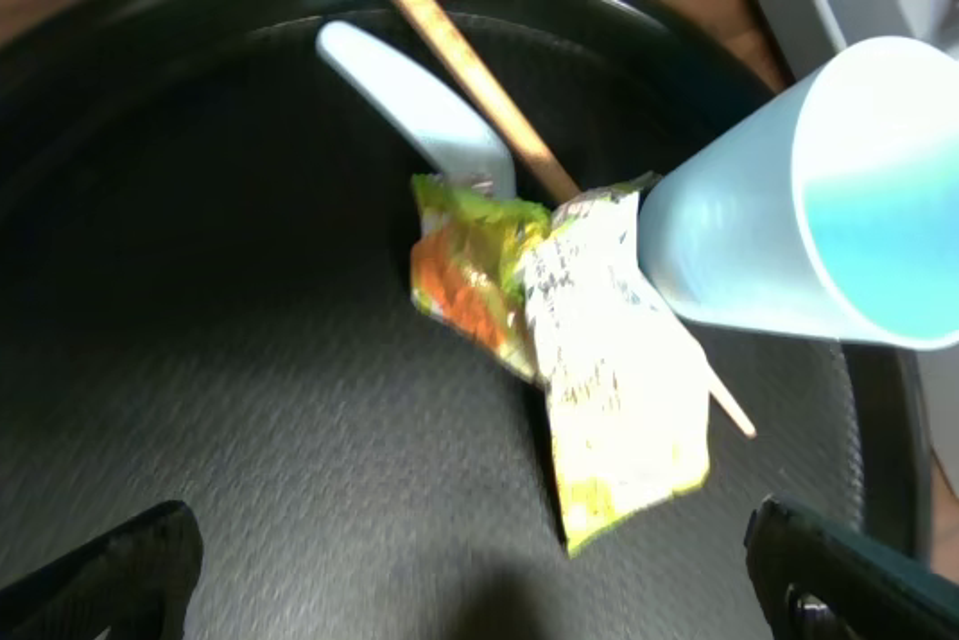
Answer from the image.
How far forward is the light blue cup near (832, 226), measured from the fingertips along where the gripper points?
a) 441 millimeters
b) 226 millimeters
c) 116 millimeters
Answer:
c) 116 millimeters
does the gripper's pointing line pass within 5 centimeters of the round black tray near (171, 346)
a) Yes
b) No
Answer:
b) No
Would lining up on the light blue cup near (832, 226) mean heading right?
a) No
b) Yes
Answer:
b) Yes
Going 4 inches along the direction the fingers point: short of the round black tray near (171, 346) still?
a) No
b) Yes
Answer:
a) No
